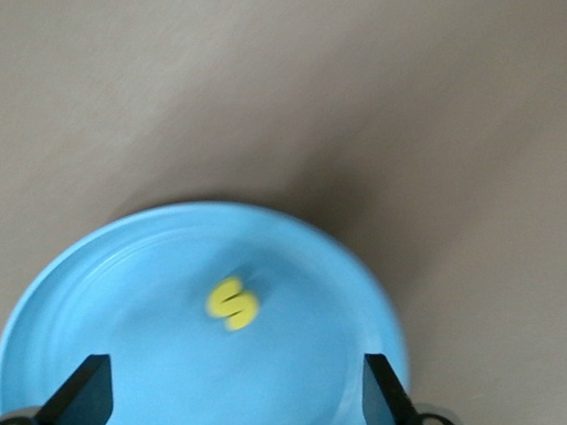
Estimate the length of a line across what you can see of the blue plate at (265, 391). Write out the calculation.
Physical span ≈ 18.3 cm
Edge pixels: (3, 332), (400, 332)
Apparent span = 400 − 3 = 397 px
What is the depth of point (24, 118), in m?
0.197
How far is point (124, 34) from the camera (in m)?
0.194
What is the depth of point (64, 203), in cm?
20.6
